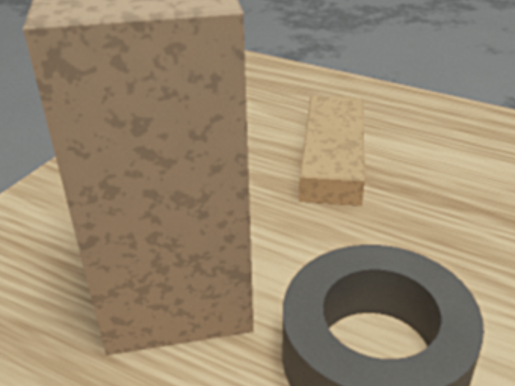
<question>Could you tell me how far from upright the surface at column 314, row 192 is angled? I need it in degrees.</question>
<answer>0 degrees</answer>
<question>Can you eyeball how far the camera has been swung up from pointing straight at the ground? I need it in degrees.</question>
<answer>53 degrees</answer>
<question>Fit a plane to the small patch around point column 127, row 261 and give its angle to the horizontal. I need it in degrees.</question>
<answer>90 degrees</answer>
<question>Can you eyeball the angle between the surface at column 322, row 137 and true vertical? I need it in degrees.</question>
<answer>90 degrees</answer>
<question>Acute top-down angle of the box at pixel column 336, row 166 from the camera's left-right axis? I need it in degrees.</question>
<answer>82 degrees</answer>
